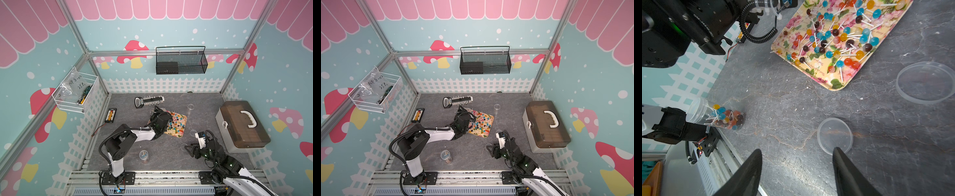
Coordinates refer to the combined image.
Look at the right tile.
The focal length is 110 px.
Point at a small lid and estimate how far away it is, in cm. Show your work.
Position in the image: (835, 136)
Endpoints: (817, 137), (852, 133)
Span in pixels = √((852 - 817)² + (137 - 133)²) = 35 px
Real span ≈ 5.7 cm
Distance = focal length × real span / span in pixels = 110 × 5.7 / 35 = 17.9 cm
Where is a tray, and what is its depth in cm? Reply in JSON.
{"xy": [833, 87], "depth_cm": 21.9}
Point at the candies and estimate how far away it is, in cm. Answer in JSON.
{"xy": [836, 34], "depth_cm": 25.4}
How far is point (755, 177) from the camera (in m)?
0.084
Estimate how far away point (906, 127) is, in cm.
14.6
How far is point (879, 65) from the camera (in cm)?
19.2
